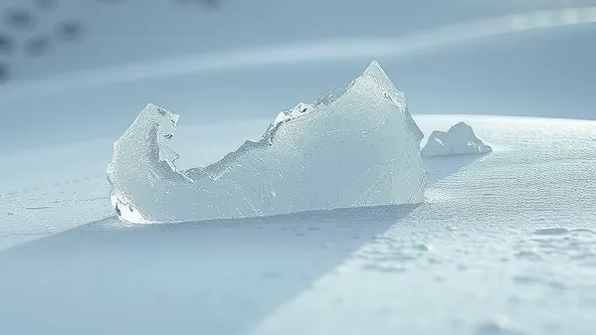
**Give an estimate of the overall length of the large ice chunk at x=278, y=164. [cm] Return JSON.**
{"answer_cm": 30.0}

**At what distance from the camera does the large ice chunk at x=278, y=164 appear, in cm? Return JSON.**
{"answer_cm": 115.6}

